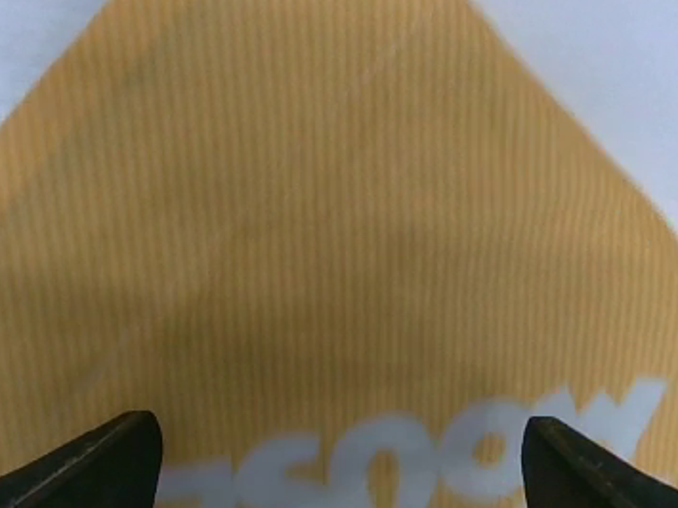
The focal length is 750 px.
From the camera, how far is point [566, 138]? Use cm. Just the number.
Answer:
16.5
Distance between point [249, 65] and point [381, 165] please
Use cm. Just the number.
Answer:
3.2
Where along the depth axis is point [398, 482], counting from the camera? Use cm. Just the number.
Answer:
16.5
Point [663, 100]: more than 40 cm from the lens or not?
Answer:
No.
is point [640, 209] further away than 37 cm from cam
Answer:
No.
